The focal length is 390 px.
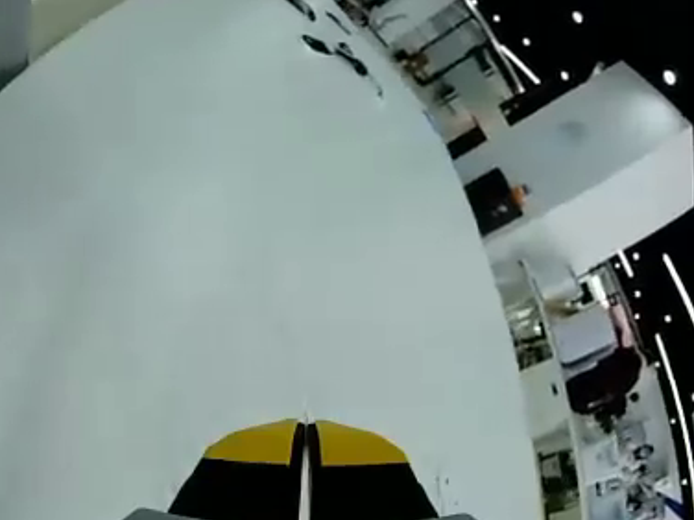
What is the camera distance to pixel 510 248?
2754 millimetres

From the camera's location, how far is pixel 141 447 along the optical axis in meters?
0.182

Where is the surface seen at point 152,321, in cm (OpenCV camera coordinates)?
(-12.4, 4.2, 22.6)

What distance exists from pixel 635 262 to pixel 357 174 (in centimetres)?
655.5

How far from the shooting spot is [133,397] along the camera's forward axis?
0.193 m

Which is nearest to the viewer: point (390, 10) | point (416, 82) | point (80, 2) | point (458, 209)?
point (458, 209)

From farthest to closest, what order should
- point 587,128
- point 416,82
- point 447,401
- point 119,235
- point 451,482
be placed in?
1. point 416,82
2. point 587,128
3. point 447,401
4. point 451,482
5. point 119,235

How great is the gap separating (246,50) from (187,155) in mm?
290

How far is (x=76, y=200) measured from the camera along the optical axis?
209mm

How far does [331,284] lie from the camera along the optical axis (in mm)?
417

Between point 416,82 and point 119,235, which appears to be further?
point 416,82

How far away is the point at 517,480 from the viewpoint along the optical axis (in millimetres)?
676

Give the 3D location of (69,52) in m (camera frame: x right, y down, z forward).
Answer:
(-0.235, -0.178, 0.237)

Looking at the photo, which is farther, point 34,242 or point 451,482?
point 451,482

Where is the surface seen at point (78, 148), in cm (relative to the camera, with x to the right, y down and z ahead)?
(-19.0, -7.8, 22.2)

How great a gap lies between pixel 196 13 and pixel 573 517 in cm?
536.8

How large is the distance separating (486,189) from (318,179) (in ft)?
8.217

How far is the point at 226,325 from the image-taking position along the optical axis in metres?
0.277

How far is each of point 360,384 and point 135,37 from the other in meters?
0.435

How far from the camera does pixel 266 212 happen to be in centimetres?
37.8

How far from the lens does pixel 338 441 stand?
0.096 meters

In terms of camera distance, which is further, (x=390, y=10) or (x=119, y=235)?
(x=390, y=10)

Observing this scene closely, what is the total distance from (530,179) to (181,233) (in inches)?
119.03
